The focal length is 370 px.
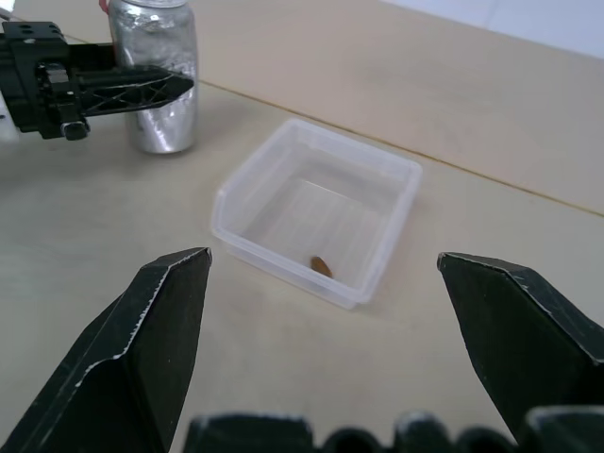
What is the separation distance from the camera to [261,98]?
0.369m

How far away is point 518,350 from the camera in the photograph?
71 mm

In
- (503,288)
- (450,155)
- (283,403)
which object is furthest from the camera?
(450,155)

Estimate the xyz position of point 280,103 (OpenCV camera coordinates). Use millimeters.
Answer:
(-16, -121, 368)

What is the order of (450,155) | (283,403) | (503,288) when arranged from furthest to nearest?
(450,155), (283,403), (503,288)

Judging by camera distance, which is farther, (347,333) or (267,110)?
(267,110)

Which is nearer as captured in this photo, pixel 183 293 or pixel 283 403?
pixel 183 293

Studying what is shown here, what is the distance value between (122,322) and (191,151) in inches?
10.11

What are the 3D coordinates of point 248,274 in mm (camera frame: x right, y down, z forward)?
(-30, 30, 230)

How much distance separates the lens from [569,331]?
6.1 cm

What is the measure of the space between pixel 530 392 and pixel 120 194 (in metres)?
0.258

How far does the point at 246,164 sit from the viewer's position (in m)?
0.232

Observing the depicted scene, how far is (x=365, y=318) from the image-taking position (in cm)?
21.7

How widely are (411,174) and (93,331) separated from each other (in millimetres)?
232

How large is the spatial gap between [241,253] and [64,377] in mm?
179

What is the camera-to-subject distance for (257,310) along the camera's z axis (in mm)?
213

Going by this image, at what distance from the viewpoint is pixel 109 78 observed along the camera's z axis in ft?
0.782

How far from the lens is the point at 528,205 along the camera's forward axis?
30.9 cm

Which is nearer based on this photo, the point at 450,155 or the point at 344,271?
the point at 344,271

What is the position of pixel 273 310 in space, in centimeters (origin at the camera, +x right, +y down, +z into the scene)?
(-1.4, 4.9, 21.4)

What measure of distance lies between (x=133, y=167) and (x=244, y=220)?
103mm

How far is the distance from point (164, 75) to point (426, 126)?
0.248 meters

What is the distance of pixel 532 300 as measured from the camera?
67mm
